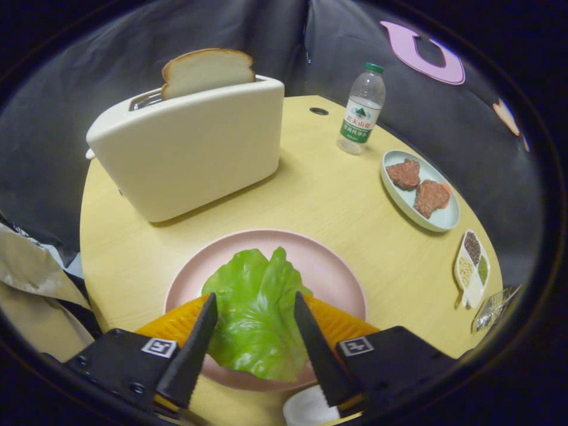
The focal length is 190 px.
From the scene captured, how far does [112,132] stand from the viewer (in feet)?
0.307

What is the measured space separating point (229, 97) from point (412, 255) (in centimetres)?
31.9

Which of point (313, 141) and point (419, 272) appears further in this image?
point (313, 141)

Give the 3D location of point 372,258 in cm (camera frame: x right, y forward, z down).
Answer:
(11.9, 23.3, 6.7)

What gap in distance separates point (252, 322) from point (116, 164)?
0.185 metres

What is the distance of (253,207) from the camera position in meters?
0.263

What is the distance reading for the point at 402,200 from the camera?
0.860 feet

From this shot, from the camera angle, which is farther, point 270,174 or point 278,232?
point 270,174

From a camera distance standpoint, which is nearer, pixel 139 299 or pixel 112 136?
pixel 112 136

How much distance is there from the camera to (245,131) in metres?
0.181

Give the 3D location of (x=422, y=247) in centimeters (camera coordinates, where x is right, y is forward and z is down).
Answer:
(22.4, 24.9, 5.9)

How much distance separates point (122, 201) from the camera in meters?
0.240

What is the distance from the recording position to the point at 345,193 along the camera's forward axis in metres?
0.295

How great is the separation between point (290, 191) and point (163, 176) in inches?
7.02

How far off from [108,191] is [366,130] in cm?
49.0

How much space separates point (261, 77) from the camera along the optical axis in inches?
6.53

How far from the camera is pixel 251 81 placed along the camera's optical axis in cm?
15.3

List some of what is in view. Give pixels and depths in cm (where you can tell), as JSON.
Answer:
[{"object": "toaster", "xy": [189, 147], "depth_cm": 15.5}, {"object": "pale tray", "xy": [440, 220]}, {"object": "pink plate", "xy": [328, 267], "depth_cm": 19.5}, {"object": "leafy greens", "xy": [257, 302], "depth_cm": 12.2}]
